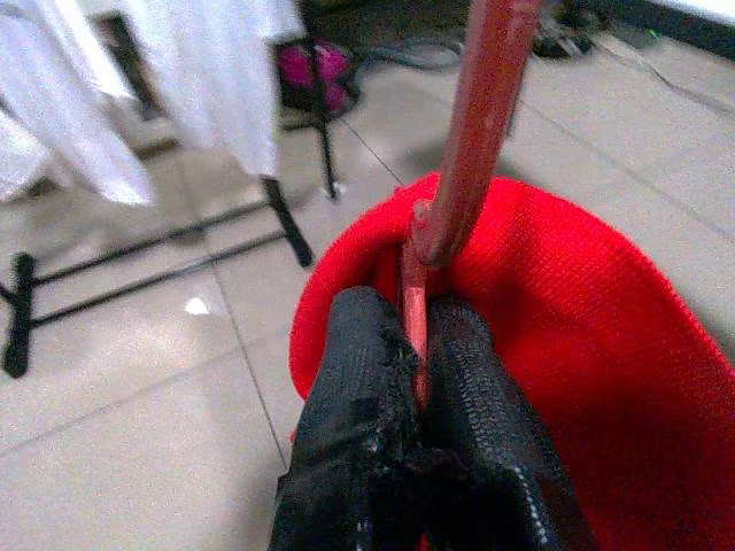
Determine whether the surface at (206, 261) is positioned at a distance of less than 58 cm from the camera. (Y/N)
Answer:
N
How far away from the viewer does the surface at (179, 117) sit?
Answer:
89.1 cm
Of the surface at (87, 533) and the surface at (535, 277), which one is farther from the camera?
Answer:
the surface at (87, 533)
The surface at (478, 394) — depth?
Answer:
6.1 cm
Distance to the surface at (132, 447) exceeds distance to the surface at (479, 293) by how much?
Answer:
70.4 cm
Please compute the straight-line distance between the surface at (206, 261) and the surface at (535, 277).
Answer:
105.0 cm
